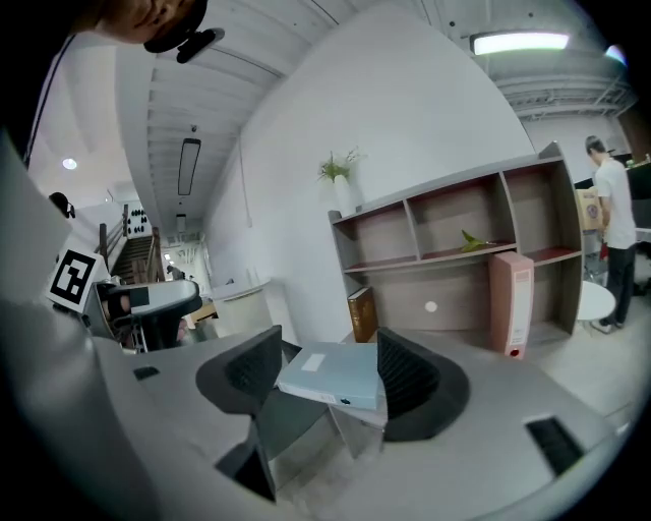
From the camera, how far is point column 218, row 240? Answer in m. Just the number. 2.36
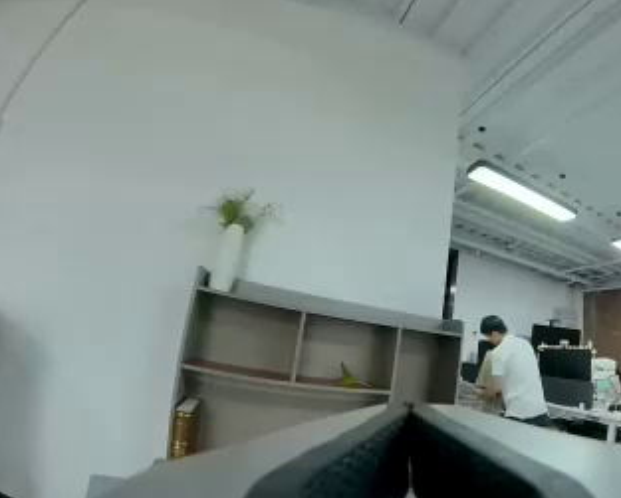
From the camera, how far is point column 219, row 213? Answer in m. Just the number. 0.94
